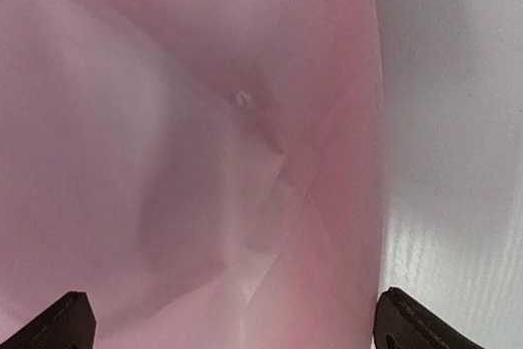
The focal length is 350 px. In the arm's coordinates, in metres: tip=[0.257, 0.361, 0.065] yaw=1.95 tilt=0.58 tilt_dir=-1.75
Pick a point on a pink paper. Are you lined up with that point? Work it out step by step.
Pink paper: pixel (149, 79)
Going straight down, the gripper lands at: (305, 234)
Offset right in the picture ≈ -0.060 m
Offset up in the picture ≈ 0.067 m
Picture right, in the arm's axes = (cos(yaw), sin(yaw)) = (cos(1.95), sin(1.95)) = (-0.370, 0.929)
Picture up, in the arm's axes = (-sin(yaw), cos(yaw)) = (-0.929, -0.370)
Move = offset right × picture right + offset up × picture up = -0.060 × (-0.370, 0.929) + 0.067 × (-0.929, -0.370) = (-0.040, -0.081) m
New position = tip + move = (0.257, 0.361) + (-0.040, -0.081) = (0.217, 0.280) m
Distance to move = √((-0.040)² + (-0.081)²) = 0.090 m
Lined up (within 0.02 m)? 0.090 ≥ 0.02, so no
